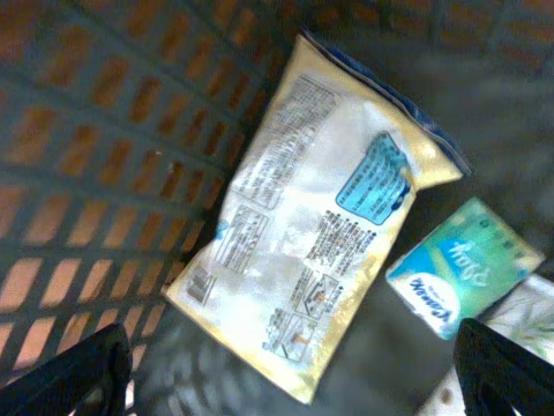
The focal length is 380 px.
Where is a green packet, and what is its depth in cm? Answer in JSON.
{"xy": [462, 269], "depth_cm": 22.6}
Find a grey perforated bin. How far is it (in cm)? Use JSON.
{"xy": [98, 96], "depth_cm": 17.7}
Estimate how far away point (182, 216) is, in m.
0.270
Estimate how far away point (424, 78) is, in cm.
27.5
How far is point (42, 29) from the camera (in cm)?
14.5
